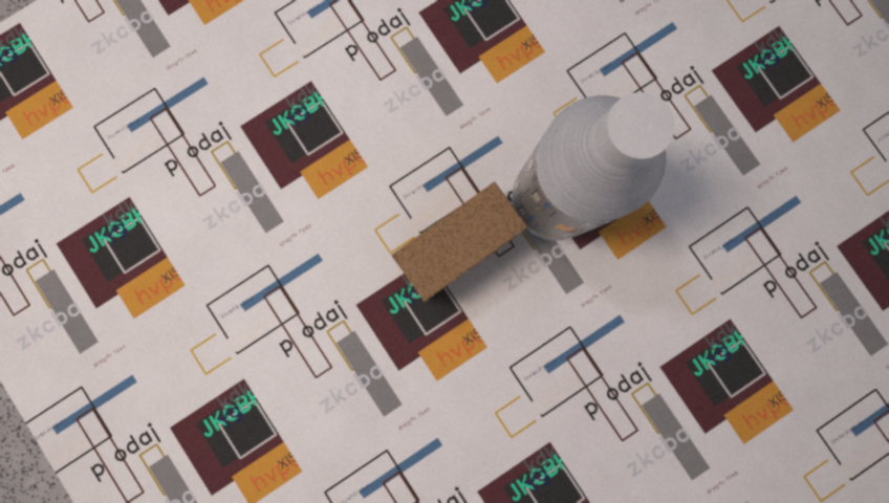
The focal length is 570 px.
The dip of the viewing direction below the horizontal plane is 86 deg.
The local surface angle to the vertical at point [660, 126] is 90 deg.
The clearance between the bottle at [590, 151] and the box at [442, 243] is 0.8 cm.
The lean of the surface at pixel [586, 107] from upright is 29 deg.
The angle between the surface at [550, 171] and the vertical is 28 deg.
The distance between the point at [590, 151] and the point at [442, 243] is 13.3 cm.
